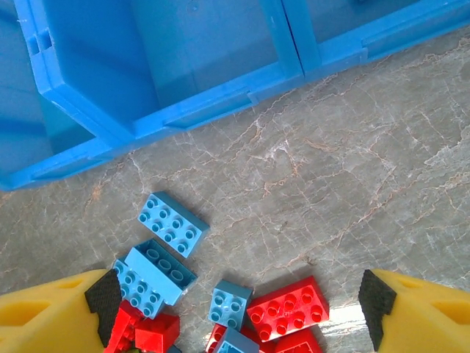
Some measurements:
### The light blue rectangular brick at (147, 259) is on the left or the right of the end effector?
left

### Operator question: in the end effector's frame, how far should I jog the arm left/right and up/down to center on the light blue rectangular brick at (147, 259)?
left: 8.5 cm, down: 11.6 cm

